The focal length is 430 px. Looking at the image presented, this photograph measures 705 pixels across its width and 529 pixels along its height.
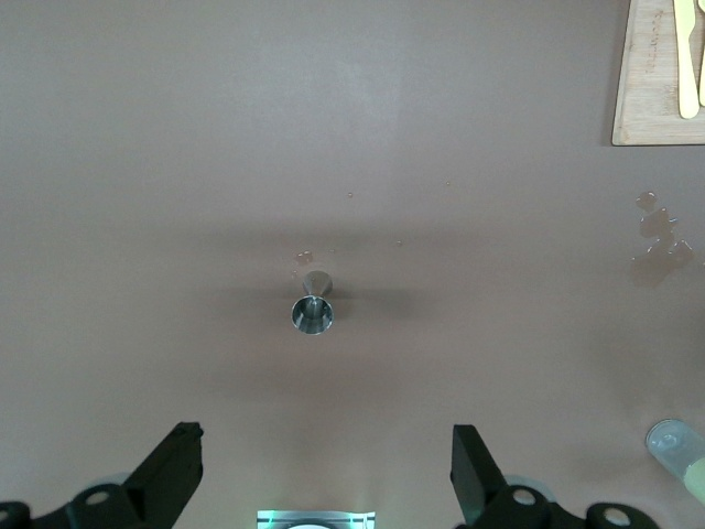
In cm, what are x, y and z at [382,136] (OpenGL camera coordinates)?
(3.4, 16.9, -54.2)

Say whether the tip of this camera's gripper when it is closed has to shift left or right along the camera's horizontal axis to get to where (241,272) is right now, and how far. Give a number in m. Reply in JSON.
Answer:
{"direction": "left", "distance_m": 0.147}

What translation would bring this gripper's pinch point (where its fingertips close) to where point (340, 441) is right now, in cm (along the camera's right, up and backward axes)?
(-1.4, -21.1, -51.1)

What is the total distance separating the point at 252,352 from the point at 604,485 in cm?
63.2

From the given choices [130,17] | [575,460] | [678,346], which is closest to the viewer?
[130,17]

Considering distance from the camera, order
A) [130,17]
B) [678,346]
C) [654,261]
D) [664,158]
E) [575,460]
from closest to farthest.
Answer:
[130,17] < [664,158] < [654,261] < [678,346] < [575,460]

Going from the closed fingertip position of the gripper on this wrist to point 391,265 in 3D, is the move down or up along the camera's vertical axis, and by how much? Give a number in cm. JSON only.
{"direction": "up", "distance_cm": 6.8}

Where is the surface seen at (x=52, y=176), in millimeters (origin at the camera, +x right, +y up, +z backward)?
(-390, 119, -543)

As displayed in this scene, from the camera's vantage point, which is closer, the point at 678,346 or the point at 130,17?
the point at 130,17

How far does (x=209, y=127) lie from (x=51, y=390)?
462 millimetres

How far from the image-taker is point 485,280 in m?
0.60

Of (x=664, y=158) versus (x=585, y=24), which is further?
(x=664, y=158)

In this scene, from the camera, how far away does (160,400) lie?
64.4 cm

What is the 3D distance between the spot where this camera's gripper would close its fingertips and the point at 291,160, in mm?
439

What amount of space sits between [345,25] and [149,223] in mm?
353

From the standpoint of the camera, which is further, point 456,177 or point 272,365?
point 272,365

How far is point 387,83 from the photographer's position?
1.721 feet

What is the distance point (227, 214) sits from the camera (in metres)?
0.56

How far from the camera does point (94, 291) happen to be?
23.21 inches

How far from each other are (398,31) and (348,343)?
41.5 centimetres

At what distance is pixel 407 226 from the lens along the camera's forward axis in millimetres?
577

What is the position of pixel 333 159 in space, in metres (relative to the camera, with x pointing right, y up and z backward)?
(-0.029, 0.141, -0.549)

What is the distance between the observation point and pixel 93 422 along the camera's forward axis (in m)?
0.65

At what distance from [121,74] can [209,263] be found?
0.832 feet

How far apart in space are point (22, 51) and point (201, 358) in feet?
1.44

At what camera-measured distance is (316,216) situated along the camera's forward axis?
1.868ft

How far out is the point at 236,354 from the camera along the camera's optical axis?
62.5 cm
